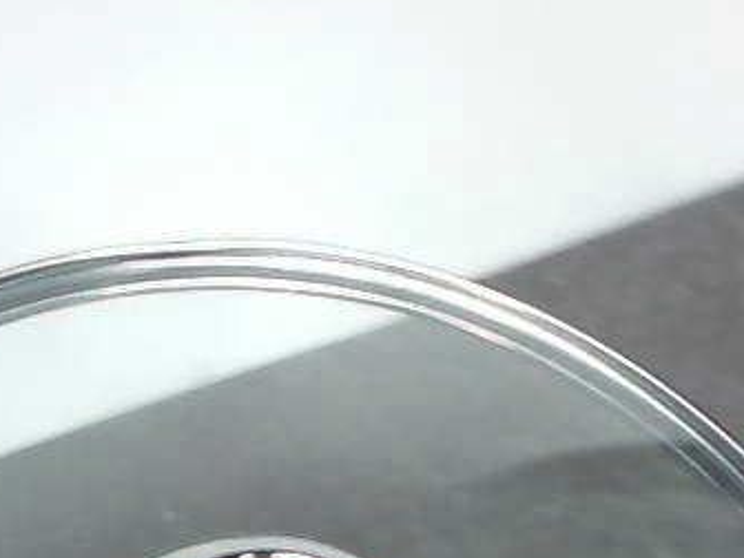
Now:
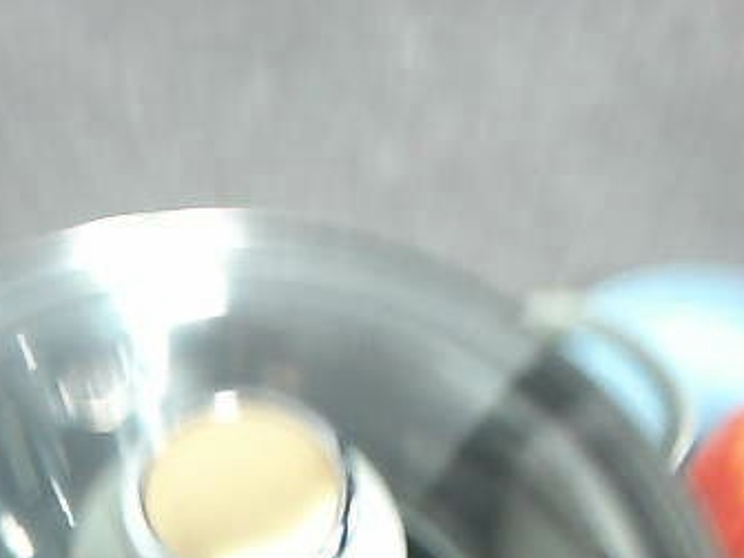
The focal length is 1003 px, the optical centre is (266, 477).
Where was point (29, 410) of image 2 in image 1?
out of view
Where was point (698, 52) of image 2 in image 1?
out of view
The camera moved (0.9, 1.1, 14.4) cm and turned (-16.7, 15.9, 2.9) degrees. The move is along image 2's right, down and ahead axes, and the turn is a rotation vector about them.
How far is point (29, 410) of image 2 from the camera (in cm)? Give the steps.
Match in image 1: out of view, so can't triangulate
Depth by eye ≈ 29.4 cm
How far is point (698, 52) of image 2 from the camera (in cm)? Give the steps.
Match in image 1: out of view, so can't triangulate
Depth by eye ≈ 55.8 cm
